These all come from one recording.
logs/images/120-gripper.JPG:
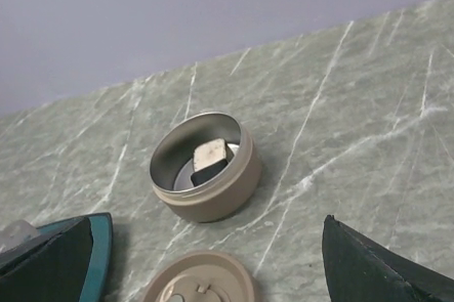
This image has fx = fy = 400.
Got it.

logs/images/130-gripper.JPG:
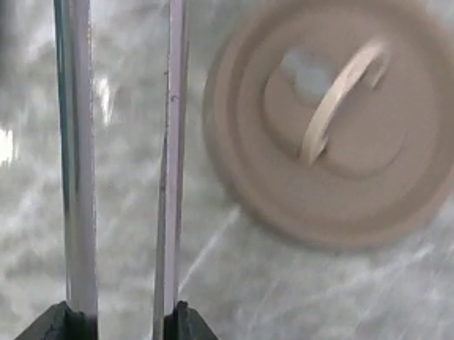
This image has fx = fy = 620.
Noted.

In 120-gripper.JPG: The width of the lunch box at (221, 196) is 0.109 m.
